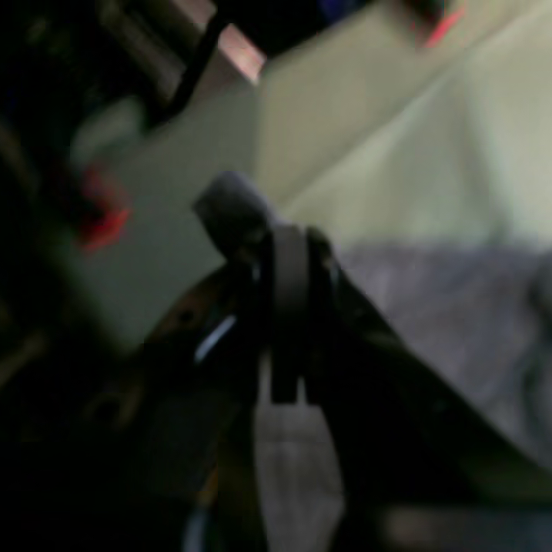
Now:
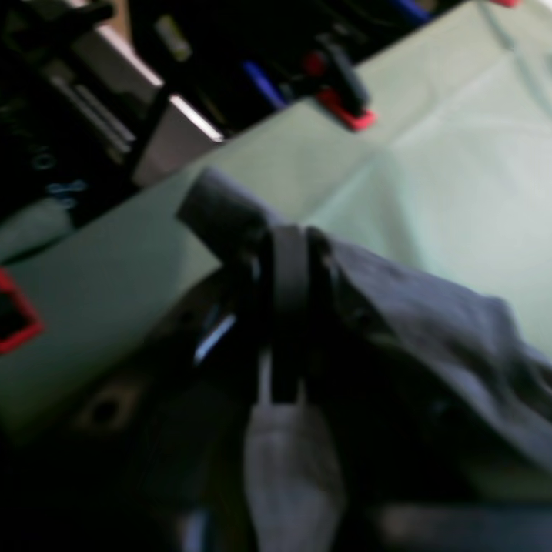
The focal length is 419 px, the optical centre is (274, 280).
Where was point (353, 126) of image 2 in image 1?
[426, 35]
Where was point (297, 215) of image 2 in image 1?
[369, 128]
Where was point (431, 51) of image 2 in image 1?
out of view
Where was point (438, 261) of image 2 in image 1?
[512, 180]
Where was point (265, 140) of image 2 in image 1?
[336, 52]
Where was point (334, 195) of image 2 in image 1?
[406, 111]
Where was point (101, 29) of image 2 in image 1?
out of view
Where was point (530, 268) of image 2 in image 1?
out of view
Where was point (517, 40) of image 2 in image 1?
out of view
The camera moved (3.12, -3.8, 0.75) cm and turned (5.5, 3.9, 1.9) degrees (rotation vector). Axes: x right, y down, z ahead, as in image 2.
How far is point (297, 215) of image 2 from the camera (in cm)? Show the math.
In image 1: (369, 128)
Lens distortion: small
Corrected for the turn = (369, 128) rotated by (-5.5, -3.9, -1.9) degrees = (333, 171)
Shift in y = 171 - 215 = -44 px
Pixels from centre = 171 - 280 = -109 px
Depth = (focal length * move down - pixels from centre * move ahead) / shift = (419 * (-3.8) - (-109) * 0.75) / (-44) = (-1592.2 - (-81.75)) / (-44) = -1510.45 / (-44) = 34.3 cm
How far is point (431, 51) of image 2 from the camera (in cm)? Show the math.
In image 1: out of view, so can't triangulate
Estimated depth ~ 48.1 cm
